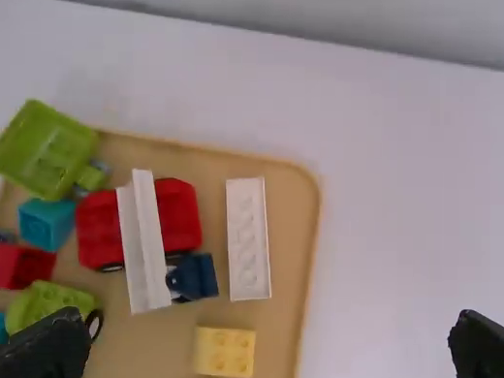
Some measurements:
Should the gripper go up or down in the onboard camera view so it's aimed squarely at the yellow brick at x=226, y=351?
Down in the wrist-cam view.
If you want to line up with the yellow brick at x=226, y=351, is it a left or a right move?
My answer: left.
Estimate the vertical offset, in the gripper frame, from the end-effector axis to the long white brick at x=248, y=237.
Shift 0.093 meters down.
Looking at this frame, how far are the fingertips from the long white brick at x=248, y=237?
0.208 meters, roughly.
